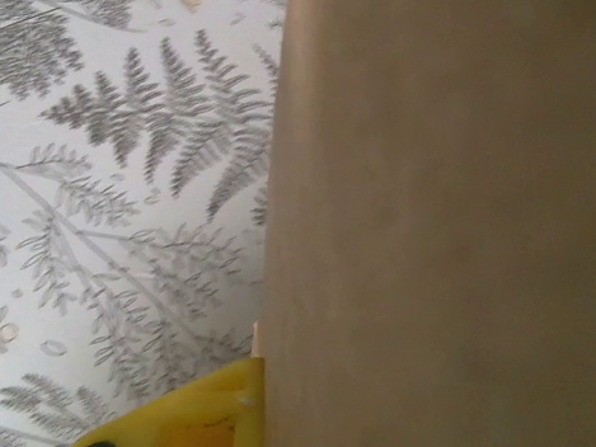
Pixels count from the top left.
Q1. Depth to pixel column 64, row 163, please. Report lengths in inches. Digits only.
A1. 7.7

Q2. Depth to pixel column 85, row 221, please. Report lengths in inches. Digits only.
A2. 7.6

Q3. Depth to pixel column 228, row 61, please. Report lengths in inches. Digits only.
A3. 9.7

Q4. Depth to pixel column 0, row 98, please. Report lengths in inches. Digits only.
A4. 7.7

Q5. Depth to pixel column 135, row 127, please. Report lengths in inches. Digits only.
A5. 8.4

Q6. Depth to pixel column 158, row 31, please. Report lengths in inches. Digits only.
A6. 9.3

